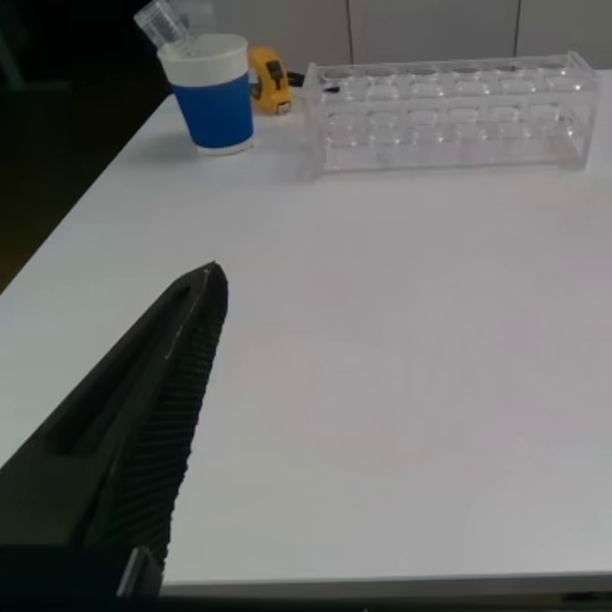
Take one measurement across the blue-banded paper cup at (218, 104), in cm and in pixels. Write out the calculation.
Actual size ≈ 10.6 cm
Endpoints: (199, 38), (232, 152)
Size in the image = √((232 − 199)² + (152 − 38)²) = 119 px
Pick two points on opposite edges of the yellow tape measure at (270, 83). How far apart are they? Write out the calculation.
Actual size ≈ 6.5 cm
Endpoints: (268, 47), (272, 112)
Size in the image = √((272 − 268)² + (112 − 47)²) = 65 px
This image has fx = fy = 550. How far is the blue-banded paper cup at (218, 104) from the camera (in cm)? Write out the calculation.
Distance = focal length × actual size ÷ size in the image = 550 × 10.6 ÷ 119 = 49.0 cm
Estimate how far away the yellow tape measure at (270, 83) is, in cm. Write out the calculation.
Distance = focal length × actual size ÷ size in the image = 550 × 6.5 ÷ 65 = 55.0 cm
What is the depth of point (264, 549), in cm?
22.6
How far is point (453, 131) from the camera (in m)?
0.46
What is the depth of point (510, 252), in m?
0.38
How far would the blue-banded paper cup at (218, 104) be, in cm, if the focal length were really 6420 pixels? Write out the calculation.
Distance = focal length × actual size ÷ size in the image = 6420 × 10.6 ÷ 119 = 571.9 cm
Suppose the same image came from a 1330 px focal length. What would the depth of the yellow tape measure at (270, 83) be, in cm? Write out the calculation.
Distance = focal length × actual size ÷ size in the image = 1330 × 6.5 ÷ 65 = 133.0 cm
